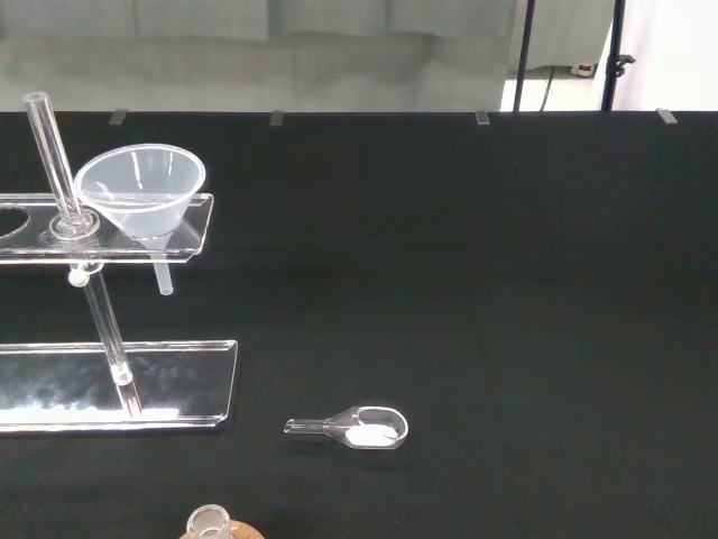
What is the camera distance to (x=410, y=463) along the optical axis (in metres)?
0.574

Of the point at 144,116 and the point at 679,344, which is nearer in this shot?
the point at 679,344

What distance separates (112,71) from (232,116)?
0.427 m

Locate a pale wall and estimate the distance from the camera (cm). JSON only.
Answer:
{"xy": [281, 51], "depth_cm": 129.3}

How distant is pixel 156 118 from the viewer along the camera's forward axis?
1012 millimetres

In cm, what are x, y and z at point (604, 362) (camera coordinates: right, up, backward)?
(23.3, -8.8, -66.5)

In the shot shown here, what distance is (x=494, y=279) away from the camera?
2.476ft

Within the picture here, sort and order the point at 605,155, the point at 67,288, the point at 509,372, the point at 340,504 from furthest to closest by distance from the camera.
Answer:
the point at 605,155, the point at 67,288, the point at 509,372, the point at 340,504

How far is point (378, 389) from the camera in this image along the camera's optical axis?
63.3 cm

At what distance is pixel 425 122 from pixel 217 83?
50.6 centimetres

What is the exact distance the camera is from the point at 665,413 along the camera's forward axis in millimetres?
619

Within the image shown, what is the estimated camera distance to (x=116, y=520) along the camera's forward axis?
53.1 centimetres

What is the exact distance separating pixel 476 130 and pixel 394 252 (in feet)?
1.028

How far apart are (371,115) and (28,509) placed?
0.707 metres

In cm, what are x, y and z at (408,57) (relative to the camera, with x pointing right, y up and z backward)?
(8.9, 40.7, -131.5)

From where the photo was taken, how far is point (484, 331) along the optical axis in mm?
692

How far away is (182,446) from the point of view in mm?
582

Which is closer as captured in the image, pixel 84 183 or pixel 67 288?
pixel 84 183
